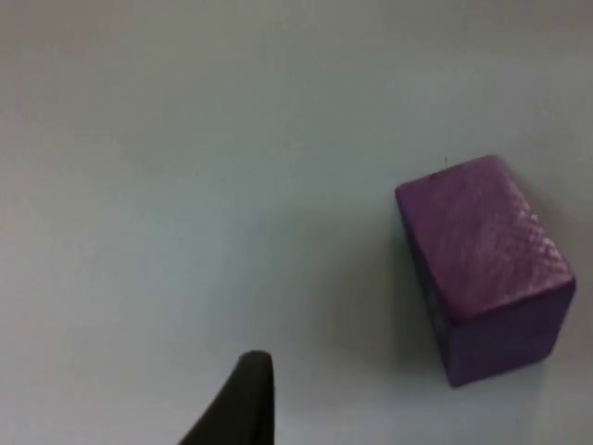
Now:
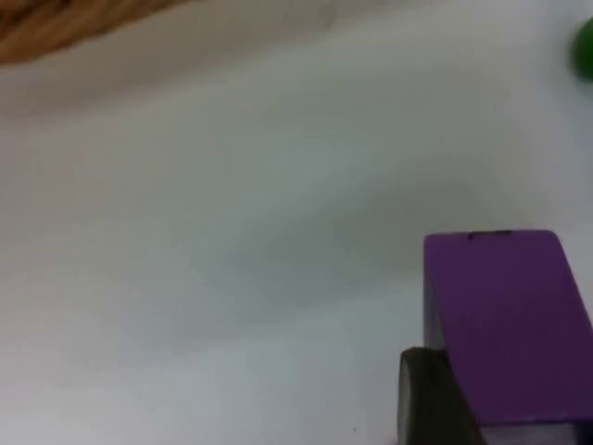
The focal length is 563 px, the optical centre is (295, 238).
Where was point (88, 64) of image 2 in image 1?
out of view
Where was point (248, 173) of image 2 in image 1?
[408, 32]
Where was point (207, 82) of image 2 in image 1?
out of view
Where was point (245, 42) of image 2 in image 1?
out of view
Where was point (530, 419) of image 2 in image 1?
moved
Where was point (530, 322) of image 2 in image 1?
moved
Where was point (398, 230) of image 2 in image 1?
out of view
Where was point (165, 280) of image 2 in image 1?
[171, 230]
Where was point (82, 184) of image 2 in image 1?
out of view
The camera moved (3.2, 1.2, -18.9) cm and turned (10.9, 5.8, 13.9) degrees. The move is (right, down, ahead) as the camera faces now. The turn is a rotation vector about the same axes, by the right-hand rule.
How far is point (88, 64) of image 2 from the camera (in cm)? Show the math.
In image 1: out of view, so can't triangulate
Depth ≈ 33.1 cm
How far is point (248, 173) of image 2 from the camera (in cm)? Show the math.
In image 1: (408, 32)
Lens distortion: small
Corrected for the turn = (408, 32) rotated by (-10.9, -5.8, -13.9) degrees = (309, 135)
Disparity in x = 309 − 248 = 61 px
Pixels from centre = 309 − 295 = 14 px
Depth = (focal length × move right − pixels from centre × move ahead) ÷ disparity = (563 × 3.2 − 14 × (-18.9)) ÷ 61 = (1801.6 − (-264.6)) ÷ 61 = 2066.2 ÷ 61 = 33.9 cm
